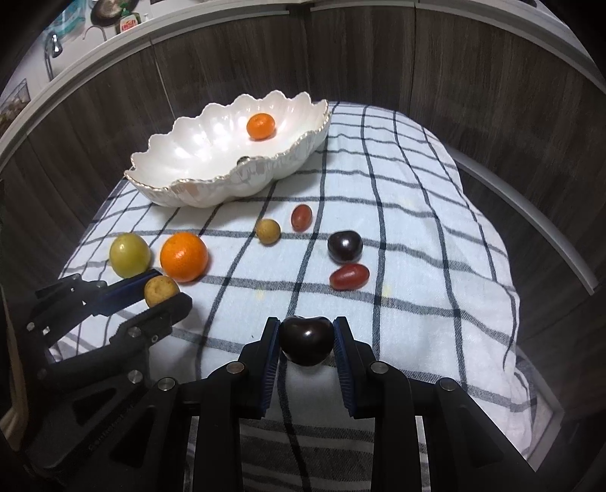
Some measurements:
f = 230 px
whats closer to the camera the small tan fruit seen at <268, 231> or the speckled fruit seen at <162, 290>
the speckled fruit
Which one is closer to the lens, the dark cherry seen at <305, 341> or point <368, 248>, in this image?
the dark cherry seen at <305, 341>
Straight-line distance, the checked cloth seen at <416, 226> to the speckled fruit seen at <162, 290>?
0.215 m
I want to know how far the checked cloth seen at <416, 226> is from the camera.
0.202 m
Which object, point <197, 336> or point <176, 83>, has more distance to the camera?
point <176, 83>
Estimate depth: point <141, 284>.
0.131 m
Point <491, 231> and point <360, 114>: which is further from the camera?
point <360, 114>
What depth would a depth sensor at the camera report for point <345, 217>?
0.221 m
